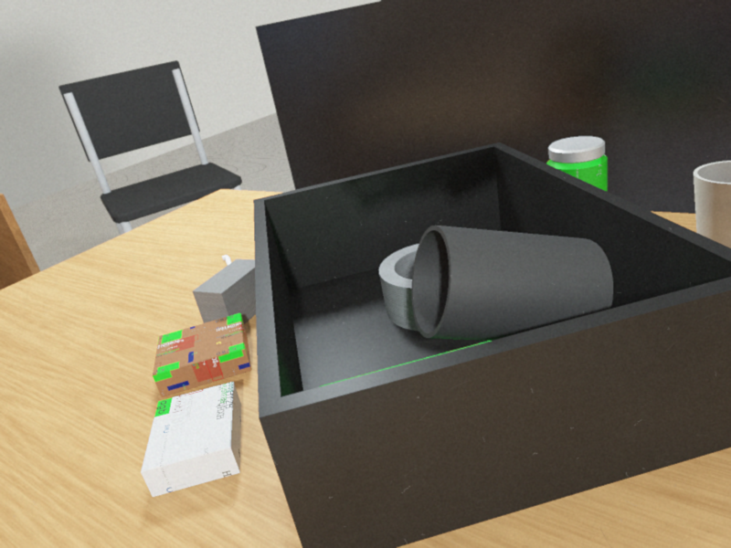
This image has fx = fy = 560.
Taking depth into account, pixel (649, 27) and pixel (280, 242) are 24.4 inches apart.
Looking at the box at (194, 439) and the block at (228, 292), the camera sits closer to the box.
The distance from the camera to pixel (280, 242) is 25.9 inches.
In the depth comparison of pixel (173, 374) and the mug at (504, 282), the closer one is the mug at (504, 282).
The photo places pixel (427, 440) at a depth of 12.2 inches.
Looking through the camera, pixel (500, 319) is about 13.5 inches away.
